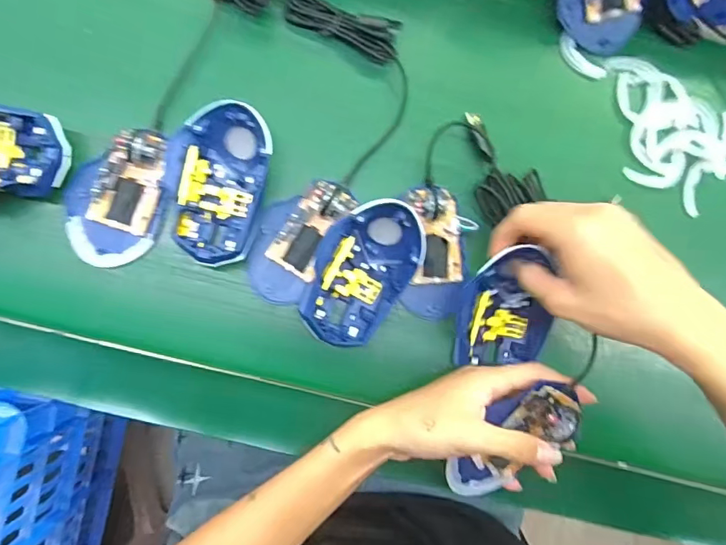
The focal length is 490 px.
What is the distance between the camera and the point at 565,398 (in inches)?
13.59

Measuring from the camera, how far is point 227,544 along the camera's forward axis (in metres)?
0.345

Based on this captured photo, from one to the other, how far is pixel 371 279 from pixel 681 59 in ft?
1.388

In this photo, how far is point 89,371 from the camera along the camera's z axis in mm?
377

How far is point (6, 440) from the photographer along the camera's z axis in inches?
14.75

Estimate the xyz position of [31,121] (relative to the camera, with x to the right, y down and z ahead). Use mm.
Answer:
(-246, -112, 363)

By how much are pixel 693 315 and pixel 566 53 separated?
268mm

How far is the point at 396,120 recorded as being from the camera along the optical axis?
1.390ft

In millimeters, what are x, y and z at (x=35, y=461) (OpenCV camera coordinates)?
(-293, 169, 436)

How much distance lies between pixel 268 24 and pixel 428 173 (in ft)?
0.612

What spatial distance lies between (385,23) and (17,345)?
15.21 inches

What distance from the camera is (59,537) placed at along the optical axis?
0.500 meters

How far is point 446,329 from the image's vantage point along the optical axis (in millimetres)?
406

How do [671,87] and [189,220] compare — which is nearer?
[189,220]

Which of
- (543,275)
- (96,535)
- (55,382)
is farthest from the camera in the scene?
(96,535)

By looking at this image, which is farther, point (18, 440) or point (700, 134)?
point (700, 134)

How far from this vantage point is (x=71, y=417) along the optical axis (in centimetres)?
49.6

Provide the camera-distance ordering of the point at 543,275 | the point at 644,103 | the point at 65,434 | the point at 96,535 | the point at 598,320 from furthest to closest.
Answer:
the point at 96,535
the point at 65,434
the point at 644,103
the point at 543,275
the point at 598,320

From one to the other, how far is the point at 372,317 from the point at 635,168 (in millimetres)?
271

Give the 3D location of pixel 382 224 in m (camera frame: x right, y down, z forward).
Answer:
(0.016, -0.039, 0.397)

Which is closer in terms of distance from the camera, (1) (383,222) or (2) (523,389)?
(2) (523,389)

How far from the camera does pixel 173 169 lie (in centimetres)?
36.6

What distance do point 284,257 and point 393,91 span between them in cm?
17.1
